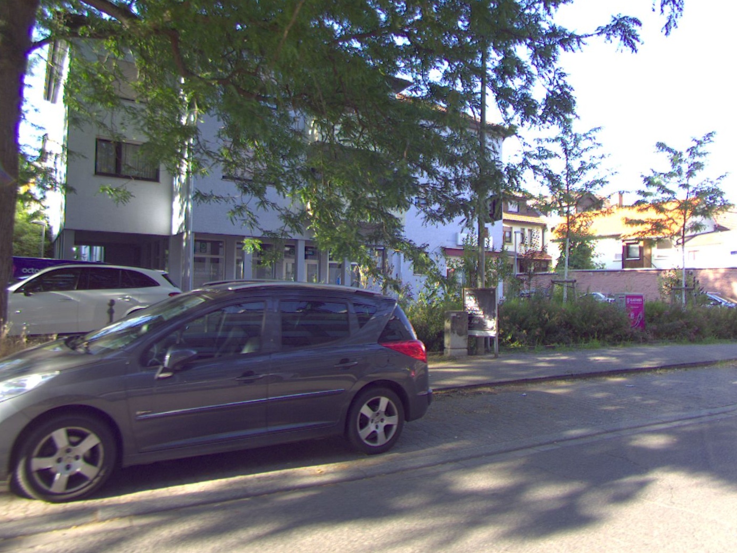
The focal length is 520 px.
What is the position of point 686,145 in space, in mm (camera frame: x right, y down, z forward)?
(10657, -4229, 17847)

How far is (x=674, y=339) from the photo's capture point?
13566 millimetres

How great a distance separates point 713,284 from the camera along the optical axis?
94.5 feet

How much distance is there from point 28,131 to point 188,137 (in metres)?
12.1

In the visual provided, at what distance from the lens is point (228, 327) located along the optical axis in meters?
5.43

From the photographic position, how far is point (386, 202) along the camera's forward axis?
4627mm

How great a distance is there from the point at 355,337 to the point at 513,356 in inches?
241

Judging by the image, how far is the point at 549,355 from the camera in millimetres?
10348

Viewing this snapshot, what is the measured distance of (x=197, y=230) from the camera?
1784 cm

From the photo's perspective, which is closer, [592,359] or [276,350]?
[276,350]

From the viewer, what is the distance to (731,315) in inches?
616

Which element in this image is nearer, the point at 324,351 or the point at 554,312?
the point at 324,351

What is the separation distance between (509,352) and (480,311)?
1179 mm

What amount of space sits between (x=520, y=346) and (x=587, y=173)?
662 centimetres

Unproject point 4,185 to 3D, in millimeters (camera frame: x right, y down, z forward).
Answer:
(-5612, -1343, 7785)

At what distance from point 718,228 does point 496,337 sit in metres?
30.4

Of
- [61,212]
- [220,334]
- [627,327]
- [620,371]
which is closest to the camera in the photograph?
[220,334]

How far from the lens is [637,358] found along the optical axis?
10272 millimetres

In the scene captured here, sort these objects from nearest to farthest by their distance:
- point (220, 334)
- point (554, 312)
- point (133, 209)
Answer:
1. point (220, 334)
2. point (554, 312)
3. point (133, 209)

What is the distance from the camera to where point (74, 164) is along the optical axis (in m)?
17.4

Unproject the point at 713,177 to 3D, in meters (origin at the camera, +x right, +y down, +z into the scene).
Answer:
(11.34, -3.14, 17.53)

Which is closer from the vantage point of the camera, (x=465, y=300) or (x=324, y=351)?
(x=324, y=351)

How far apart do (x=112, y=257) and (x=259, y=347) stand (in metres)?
24.2
